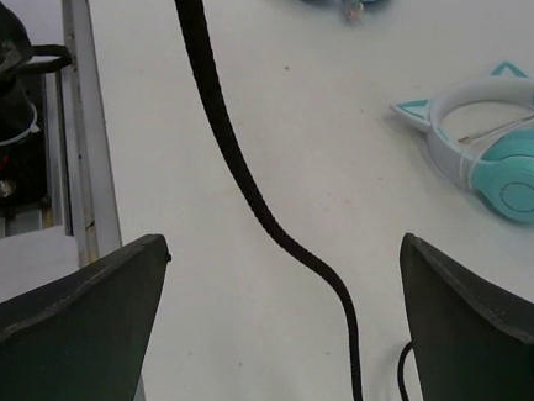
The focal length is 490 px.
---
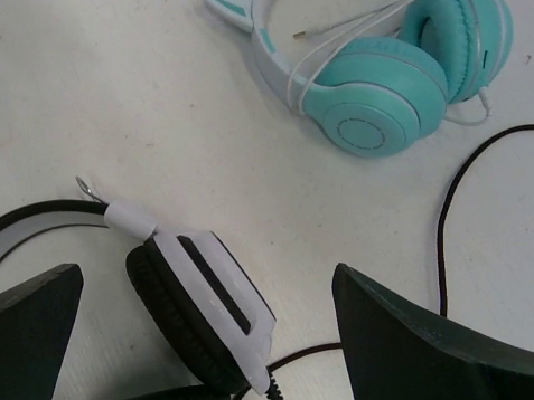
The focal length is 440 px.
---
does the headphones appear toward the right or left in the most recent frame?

right

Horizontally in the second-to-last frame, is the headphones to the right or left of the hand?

right

